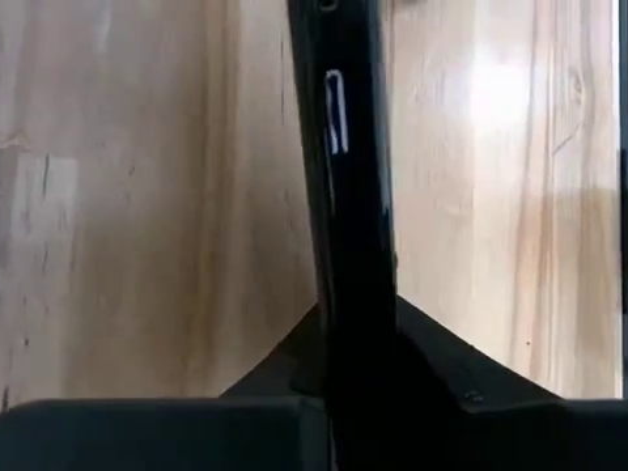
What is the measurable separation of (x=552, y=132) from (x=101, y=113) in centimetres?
16.0

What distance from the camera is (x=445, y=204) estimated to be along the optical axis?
0.470ft

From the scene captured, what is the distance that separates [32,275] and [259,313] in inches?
2.14

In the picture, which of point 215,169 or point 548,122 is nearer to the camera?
point 215,169

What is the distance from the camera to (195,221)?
4.40 inches

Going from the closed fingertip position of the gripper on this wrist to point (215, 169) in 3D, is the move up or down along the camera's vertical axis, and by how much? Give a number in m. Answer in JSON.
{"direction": "up", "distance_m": 0.038}

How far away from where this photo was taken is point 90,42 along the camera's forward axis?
10.4cm

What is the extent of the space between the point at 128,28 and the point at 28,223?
5.4 cm

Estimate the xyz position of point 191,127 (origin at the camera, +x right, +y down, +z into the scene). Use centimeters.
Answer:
(-3.2, -2.8, 11.2)

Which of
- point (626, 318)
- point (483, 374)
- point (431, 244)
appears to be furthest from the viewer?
point (626, 318)

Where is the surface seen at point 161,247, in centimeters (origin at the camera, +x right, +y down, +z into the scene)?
(-3.9, 0.3, 10.8)

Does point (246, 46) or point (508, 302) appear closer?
point (246, 46)

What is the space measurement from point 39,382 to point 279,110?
3.56 inches

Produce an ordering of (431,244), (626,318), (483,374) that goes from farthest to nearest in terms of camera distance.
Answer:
(626,318)
(431,244)
(483,374)

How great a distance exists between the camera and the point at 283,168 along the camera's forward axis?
4.78 inches

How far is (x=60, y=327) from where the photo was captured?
0.099 m

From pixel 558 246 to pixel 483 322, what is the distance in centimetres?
4.8

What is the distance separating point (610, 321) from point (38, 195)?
0.210m

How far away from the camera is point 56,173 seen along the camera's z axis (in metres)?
0.100

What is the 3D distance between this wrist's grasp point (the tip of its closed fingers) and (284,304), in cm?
2.4

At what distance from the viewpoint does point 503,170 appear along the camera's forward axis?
0.506 ft

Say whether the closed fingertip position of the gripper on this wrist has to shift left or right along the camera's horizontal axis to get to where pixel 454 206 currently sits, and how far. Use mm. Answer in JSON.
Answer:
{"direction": "right", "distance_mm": 35}

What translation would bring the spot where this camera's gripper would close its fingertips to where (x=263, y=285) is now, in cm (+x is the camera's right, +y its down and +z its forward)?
(-2.7, -0.6, 0.9)

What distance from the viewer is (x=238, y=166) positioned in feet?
0.383

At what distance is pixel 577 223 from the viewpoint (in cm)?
16.9

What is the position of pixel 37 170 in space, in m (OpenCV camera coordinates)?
(-0.064, -0.015, 0.099)

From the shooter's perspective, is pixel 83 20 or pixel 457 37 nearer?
pixel 83 20
